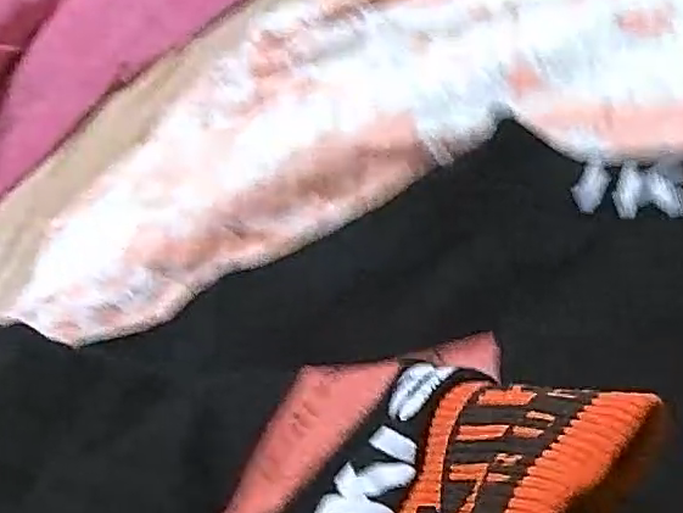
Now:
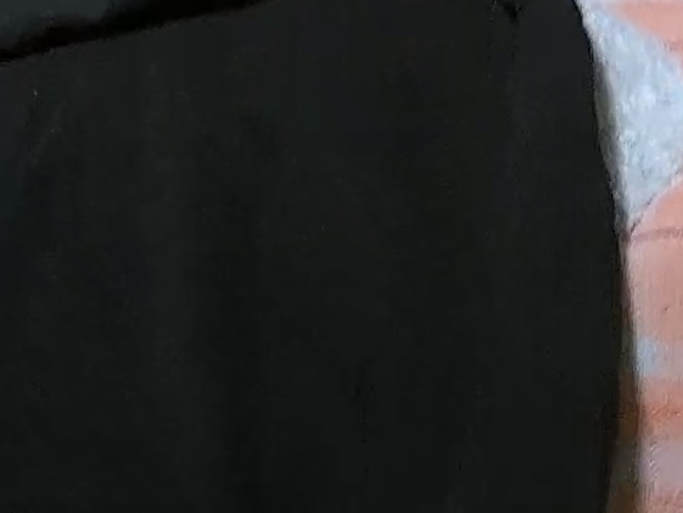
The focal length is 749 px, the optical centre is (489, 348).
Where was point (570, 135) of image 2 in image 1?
out of view
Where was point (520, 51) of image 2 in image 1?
out of view
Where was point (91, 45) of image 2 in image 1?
out of view
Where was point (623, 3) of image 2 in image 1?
out of view
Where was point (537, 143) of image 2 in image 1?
out of view
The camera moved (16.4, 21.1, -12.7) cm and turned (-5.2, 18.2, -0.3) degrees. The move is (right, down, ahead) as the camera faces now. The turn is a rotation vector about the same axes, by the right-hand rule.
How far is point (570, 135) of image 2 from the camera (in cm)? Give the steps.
Match in image 1: out of view, so can't triangulate
Depth ~ 16.2 cm
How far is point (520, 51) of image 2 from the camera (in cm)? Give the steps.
Match in image 1: out of view, so can't triangulate
Depth ~ 18.4 cm
